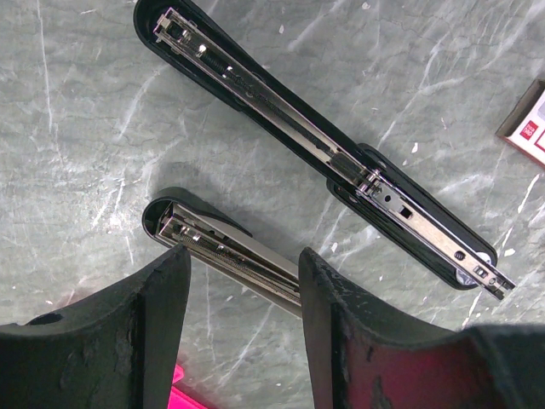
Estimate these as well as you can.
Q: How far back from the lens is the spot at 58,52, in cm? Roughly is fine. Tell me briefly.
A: Depth: 18 cm.
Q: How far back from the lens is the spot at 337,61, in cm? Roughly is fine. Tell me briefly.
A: Around 20 cm.
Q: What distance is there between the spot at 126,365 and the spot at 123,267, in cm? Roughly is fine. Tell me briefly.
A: Best guess: 17 cm.
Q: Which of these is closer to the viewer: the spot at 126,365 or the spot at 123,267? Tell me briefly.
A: the spot at 126,365
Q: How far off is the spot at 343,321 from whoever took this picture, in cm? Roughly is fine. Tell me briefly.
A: Looks like 8 cm.
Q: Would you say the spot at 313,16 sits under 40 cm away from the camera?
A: Yes
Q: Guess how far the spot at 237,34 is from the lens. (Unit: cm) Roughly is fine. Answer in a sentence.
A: I'd say 19 cm.
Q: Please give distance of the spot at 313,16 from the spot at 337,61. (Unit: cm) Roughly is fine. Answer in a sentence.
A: I get 3 cm.
